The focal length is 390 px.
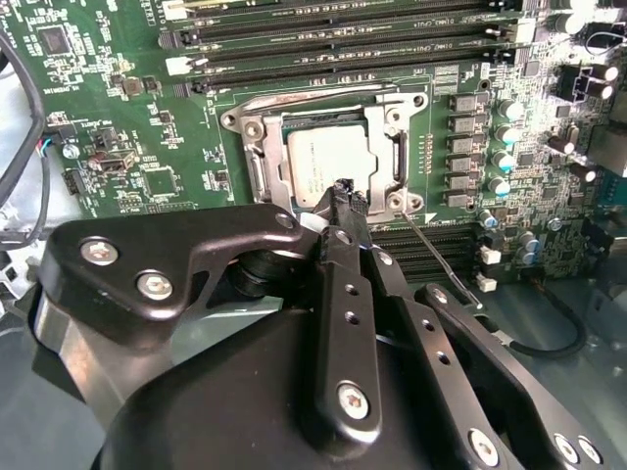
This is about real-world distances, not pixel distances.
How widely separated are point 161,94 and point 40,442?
0.177 meters

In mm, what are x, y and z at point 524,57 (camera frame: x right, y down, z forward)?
(91, -75, 164)

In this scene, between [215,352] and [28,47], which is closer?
[215,352]

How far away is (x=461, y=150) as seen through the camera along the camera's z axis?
0.642 feet

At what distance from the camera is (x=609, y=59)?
17.8 cm

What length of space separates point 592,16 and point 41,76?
25.6 cm

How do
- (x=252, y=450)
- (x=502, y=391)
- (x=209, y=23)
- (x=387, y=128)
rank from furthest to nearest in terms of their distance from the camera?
(x=387, y=128) > (x=209, y=23) > (x=502, y=391) > (x=252, y=450)

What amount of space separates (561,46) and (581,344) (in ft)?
0.480

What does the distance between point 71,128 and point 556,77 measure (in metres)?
0.244

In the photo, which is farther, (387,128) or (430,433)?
(387,128)

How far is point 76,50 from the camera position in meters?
0.179

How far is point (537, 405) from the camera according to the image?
0.085 meters

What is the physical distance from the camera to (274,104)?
0.182 m

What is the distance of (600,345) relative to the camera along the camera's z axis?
0.196 metres

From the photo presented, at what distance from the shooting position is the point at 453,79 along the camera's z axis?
185 millimetres

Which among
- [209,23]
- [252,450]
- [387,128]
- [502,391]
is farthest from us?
[387,128]

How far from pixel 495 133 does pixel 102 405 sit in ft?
0.662

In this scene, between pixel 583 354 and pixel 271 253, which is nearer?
pixel 271 253

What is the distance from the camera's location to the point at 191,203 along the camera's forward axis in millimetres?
219

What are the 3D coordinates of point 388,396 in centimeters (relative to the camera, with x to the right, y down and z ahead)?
(1.5, 3.2, 7.6)

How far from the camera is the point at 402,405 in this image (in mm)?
76

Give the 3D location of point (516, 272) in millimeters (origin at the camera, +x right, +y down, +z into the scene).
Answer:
(128, 25, 242)

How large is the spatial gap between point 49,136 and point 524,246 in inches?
10.22
